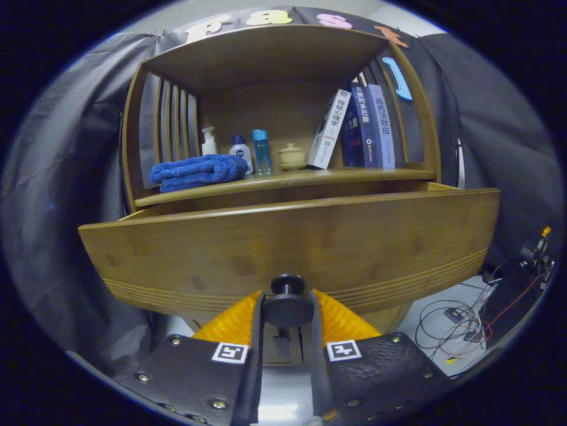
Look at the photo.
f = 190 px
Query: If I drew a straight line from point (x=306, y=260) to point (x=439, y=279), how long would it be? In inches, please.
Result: 6.2 inches
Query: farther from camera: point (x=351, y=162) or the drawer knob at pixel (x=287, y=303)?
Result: point (x=351, y=162)
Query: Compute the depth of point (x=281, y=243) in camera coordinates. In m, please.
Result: 0.138 metres
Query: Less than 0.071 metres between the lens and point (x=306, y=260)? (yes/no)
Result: no
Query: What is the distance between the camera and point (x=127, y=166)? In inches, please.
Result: 9.8 inches
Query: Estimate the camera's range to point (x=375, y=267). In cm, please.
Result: 14.3 centimetres
